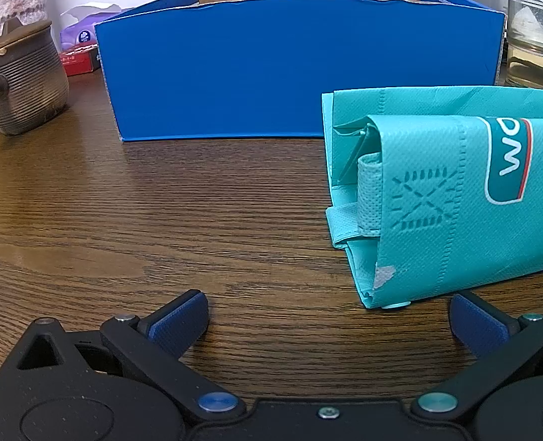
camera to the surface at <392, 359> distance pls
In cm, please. 13.3
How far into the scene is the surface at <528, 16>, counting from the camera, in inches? 11.1
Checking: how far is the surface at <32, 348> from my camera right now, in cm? 7.8
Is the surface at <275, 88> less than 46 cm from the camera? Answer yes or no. yes
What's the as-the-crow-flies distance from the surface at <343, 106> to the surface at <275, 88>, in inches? 4.0
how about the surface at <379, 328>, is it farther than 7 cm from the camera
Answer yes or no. yes
